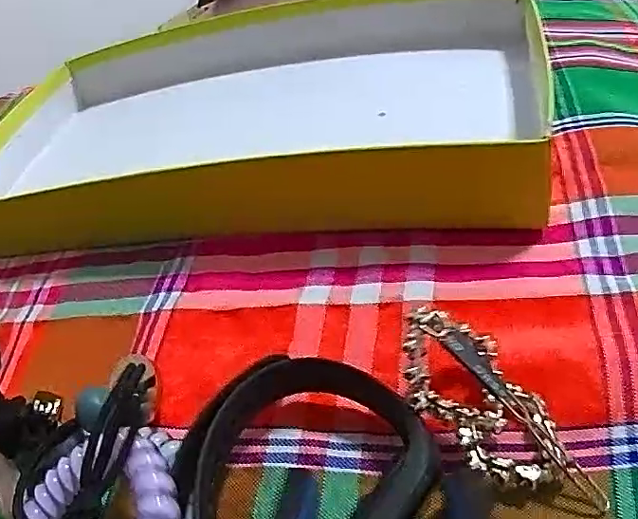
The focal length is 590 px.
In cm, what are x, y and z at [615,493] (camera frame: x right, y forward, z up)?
(6.5, 10.9, -5.0)

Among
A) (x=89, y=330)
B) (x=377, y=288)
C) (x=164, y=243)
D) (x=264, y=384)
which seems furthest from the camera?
(x=164, y=243)

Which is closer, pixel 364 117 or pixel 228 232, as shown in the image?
pixel 228 232

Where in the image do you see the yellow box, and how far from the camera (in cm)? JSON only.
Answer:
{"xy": [247, 196], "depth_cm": 19.0}

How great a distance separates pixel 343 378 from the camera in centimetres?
13.4

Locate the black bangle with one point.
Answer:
(322, 465)

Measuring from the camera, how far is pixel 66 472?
0.124 metres

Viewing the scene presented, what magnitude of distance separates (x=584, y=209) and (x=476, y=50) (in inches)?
5.06

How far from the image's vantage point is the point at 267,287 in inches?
7.20

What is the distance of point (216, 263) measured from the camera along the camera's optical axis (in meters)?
0.199

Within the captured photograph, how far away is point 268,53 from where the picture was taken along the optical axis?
1.015 feet

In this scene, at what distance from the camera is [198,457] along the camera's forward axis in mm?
122

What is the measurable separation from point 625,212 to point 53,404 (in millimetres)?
188

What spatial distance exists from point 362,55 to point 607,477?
240 millimetres

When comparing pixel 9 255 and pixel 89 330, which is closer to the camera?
pixel 89 330

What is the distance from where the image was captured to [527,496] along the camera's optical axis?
0.377 ft

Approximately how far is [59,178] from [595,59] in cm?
27.4

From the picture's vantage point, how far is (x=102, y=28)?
1059mm

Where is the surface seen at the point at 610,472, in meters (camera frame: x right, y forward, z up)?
(0.065, 0.113, -0.047)
